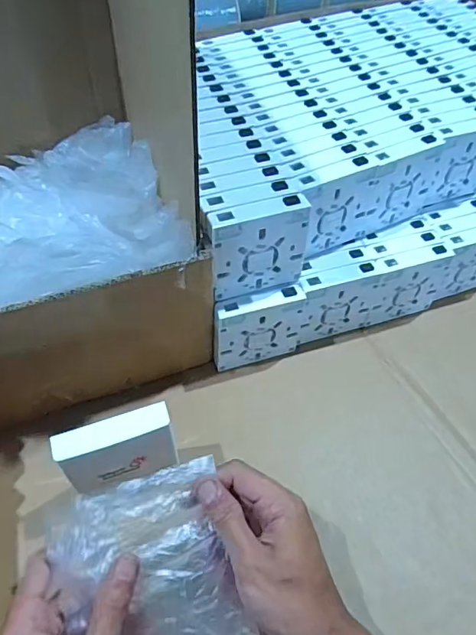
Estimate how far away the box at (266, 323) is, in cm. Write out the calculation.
Edges: (214, 339), (302, 317)
True size ~ 9.0 cm
Size in pixels = sqrt((302 - 214)**2 + (339 - 317)**2) = 91 px
Focal length ~ 480 px
Depth = focal length * true size / size in pixels = 480 * 9.0 / 91 = 47.5 cm
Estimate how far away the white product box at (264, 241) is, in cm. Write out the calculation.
Edges: (212, 254), (308, 232)
True size ~ 8.7 cm
Size in pixels = sqrt((308 - 212)**2 + (254 - 232)**2) = 98 px
Depth = focal length * true size / size in pixels = 480 * 8.7 / 98 = 42.6 cm
